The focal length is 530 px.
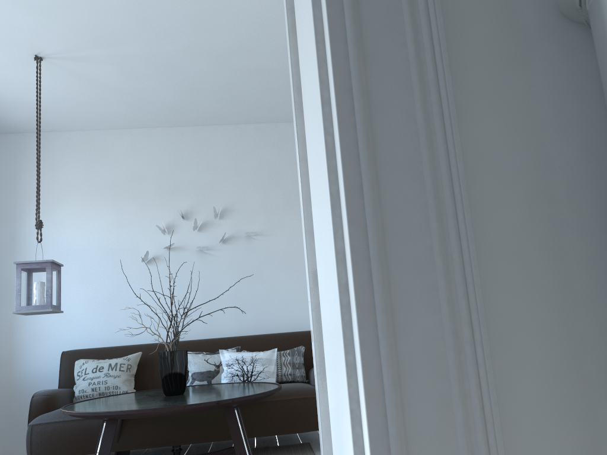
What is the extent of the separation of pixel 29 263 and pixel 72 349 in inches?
52.3

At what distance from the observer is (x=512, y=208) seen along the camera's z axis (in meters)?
0.80

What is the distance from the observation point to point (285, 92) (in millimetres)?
4423

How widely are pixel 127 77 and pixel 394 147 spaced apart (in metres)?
3.69

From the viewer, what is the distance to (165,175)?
15.8 ft

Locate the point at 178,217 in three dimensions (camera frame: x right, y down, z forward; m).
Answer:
(-1.14, -0.18, 4.76)

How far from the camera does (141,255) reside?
15.3ft

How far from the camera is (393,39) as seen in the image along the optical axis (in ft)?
2.55

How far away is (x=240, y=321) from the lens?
4.64m

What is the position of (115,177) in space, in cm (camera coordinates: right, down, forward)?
(-171, -54, 478)

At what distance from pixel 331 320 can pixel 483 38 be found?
0.52 meters

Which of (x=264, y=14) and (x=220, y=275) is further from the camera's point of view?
(x=220, y=275)

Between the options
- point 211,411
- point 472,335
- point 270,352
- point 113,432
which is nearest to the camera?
point 472,335

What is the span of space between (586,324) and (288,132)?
14.5ft

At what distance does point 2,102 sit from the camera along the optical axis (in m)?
4.18

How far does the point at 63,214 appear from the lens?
4.68m

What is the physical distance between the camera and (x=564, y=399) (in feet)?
2.47

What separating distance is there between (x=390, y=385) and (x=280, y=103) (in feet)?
13.7

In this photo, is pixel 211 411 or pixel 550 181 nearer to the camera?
pixel 550 181

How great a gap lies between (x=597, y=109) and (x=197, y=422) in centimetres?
326

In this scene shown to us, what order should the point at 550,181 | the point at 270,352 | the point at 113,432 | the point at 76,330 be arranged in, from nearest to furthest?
the point at 550,181, the point at 113,432, the point at 270,352, the point at 76,330

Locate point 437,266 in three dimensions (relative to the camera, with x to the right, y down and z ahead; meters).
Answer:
(0.18, 0.04, 0.72)

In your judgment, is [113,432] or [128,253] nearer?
[113,432]
